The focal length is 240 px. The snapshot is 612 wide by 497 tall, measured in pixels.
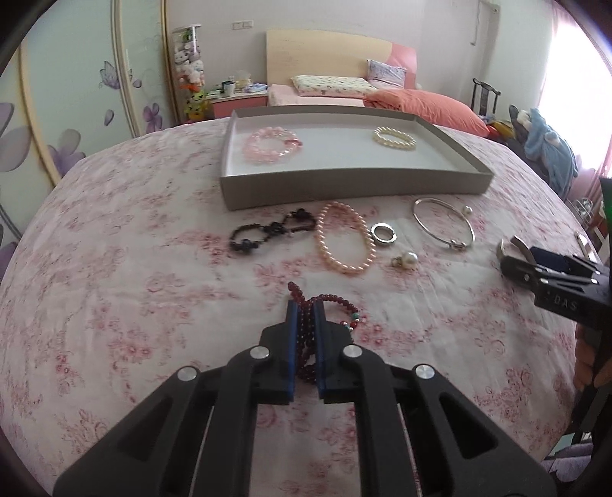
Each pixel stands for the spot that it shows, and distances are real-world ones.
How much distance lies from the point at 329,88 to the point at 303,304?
1.819m

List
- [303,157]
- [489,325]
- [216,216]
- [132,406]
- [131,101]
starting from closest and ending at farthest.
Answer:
[132,406] → [489,325] → [216,216] → [303,157] → [131,101]

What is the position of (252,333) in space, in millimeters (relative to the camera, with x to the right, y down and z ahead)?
(-31, 49, 129)

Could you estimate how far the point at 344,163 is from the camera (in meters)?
0.256

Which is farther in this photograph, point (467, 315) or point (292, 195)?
point (292, 195)

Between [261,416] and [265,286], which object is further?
[265,286]

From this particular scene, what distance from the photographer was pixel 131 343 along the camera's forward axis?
11.4cm

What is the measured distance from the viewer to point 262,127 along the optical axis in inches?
12.36

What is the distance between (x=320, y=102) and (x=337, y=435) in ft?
5.602

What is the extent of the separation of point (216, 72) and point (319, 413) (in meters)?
2.313

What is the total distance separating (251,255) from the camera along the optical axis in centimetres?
16.7

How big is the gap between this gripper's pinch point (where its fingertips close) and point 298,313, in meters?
0.019

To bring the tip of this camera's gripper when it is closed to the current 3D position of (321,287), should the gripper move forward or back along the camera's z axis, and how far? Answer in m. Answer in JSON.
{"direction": "forward", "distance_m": 0.021}

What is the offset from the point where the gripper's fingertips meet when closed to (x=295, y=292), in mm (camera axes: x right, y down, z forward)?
(-5, -8, 11)

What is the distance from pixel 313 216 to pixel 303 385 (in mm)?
131

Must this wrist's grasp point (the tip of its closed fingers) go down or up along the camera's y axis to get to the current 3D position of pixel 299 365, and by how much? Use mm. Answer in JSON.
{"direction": "down", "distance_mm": 26}

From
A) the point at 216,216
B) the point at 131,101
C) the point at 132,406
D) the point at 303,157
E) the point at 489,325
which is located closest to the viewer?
the point at 132,406

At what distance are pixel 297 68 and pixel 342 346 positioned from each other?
2219 mm

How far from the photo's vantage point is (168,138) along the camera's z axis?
1.041 feet

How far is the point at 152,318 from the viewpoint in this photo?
12.8cm

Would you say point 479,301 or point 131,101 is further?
point 131,101

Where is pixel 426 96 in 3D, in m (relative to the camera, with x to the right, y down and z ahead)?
(0.702, -0.887, 1.014)

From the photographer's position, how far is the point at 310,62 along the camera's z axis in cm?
157.5

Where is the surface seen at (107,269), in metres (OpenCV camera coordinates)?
(-0.170, 0.017, 0.149)

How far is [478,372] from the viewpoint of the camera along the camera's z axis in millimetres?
109

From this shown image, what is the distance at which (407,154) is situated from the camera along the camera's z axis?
28.9 cm

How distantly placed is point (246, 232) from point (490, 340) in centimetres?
20.9
